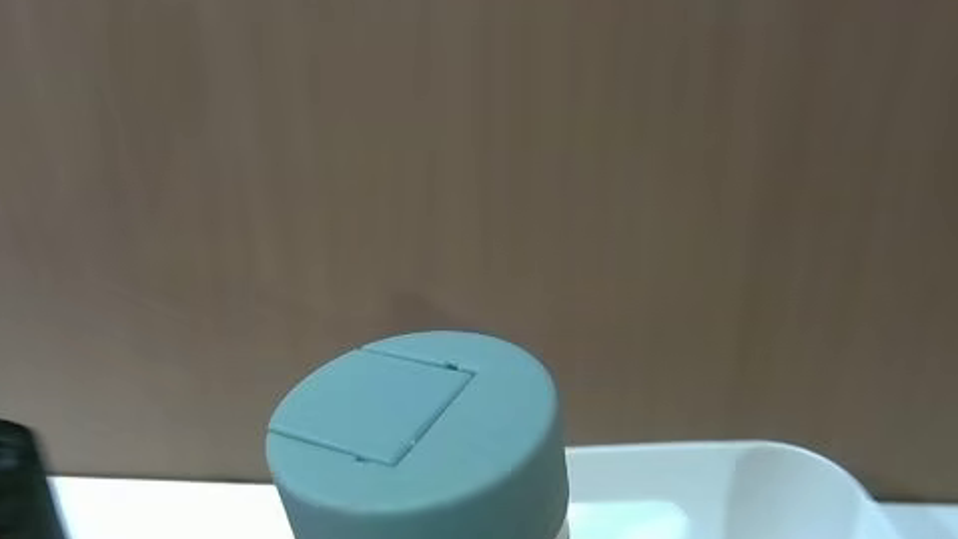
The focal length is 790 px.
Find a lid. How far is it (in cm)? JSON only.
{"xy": [417, 463], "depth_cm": 11.1}
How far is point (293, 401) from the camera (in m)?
0.129
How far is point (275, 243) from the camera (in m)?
0.434
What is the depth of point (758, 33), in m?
0.356
